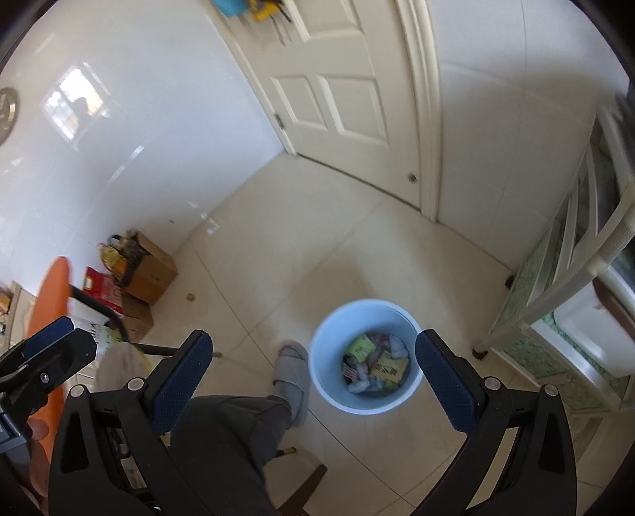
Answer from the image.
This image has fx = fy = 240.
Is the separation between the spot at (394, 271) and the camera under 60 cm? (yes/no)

No

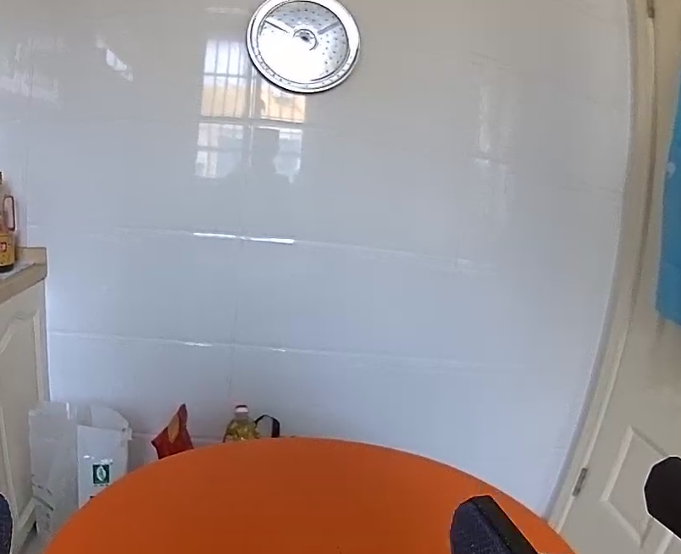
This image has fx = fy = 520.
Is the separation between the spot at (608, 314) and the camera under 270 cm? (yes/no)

Yes

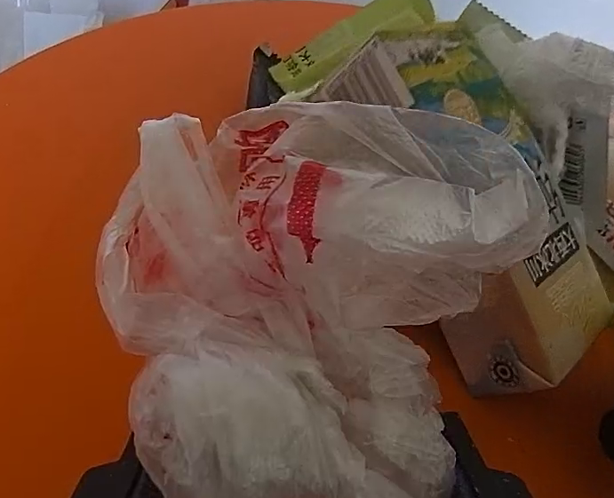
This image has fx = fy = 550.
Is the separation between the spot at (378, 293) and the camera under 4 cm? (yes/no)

No

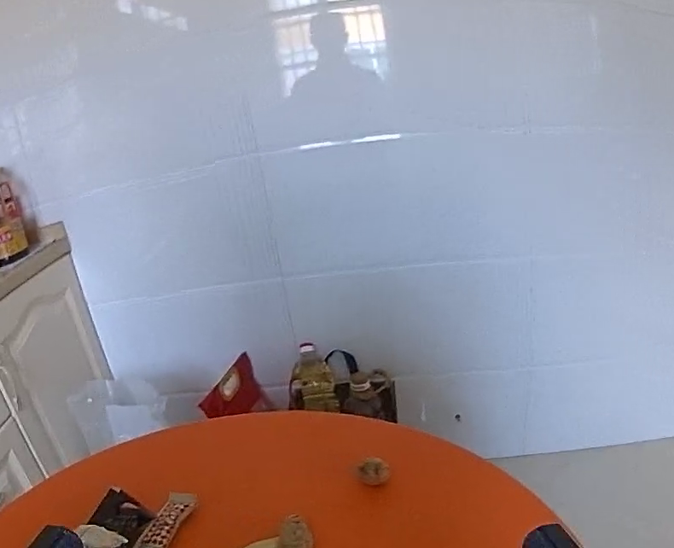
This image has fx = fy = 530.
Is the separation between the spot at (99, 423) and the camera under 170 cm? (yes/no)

Yes

